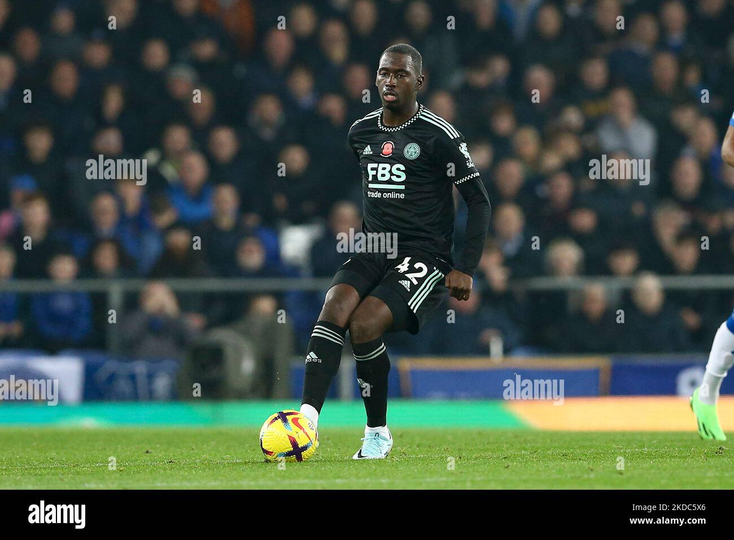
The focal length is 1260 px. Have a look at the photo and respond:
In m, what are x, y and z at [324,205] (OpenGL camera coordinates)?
(-0.44, 0.66, -13.02)

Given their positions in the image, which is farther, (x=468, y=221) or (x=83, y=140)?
(x=83, y=140)

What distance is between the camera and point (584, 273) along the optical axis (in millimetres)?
12492

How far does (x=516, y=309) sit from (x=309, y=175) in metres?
2.66

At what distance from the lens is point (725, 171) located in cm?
1382

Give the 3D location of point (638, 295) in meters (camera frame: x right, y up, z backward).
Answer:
(2.55, -0.24, -11.84)

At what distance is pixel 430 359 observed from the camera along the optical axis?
11570 millimetres

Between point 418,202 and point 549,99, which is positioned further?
point 549,99

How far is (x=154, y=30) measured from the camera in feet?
47.4

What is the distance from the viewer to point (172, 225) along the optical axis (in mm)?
12312

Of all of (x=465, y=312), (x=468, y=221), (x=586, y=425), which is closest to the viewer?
(x=468, y=221)

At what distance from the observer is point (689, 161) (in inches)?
524

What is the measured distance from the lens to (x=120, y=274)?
12070mm

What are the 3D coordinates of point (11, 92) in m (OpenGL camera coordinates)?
(-3.91, 1.95, -13.89)

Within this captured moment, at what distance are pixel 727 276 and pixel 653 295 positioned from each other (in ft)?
2.60

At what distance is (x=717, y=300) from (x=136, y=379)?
17.9ft

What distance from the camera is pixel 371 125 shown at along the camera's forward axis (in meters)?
7.20

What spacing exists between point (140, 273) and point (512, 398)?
3.87m

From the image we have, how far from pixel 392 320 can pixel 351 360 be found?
16.0 feet

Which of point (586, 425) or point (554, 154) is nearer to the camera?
point (586, 425)

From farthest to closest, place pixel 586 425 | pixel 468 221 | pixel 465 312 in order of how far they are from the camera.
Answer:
pixel 465 312 → pixel 586 425 → pixel 468 221

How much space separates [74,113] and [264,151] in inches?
83.9
